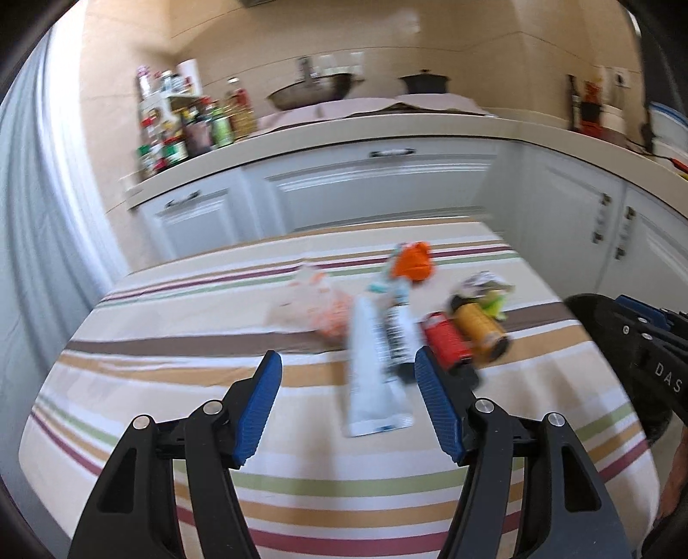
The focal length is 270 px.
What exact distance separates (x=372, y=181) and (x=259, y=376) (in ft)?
2.152

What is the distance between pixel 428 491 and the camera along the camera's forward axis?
116 millimetres

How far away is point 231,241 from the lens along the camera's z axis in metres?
0.718

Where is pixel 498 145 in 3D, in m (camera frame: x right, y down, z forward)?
(0.437, -0.415, 0.594)

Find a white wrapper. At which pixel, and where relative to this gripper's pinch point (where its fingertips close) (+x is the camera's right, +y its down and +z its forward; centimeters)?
[374,366], offset (1.9, 1.9, 4.5)

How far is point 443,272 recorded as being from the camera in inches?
11.47

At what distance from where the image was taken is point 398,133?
1.877ft

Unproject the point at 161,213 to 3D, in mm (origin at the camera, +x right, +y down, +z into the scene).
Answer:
(-566, -230, 633)

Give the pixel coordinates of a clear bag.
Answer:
(318, 301)

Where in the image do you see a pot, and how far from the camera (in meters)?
[424, 82], 0.686 meters

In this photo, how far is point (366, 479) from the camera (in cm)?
13.0

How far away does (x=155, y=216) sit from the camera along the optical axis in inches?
25.00

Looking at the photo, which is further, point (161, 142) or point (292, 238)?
point (161, 142)

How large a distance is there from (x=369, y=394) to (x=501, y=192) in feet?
2.580

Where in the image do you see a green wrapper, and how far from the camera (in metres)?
[495, 301], 0.227 metres

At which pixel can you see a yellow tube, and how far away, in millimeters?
(480,329), 189 millimeters

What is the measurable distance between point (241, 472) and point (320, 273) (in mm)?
180

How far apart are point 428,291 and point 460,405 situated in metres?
0.201

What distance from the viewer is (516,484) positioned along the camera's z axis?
0.103m

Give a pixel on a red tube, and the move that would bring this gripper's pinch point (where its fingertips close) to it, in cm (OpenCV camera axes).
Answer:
[445, 340], offset (7.4, 0.4, 5.7)

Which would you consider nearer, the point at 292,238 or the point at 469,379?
the point at 469,379

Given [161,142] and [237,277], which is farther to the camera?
[161,142]

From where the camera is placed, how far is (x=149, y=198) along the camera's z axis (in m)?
0.594
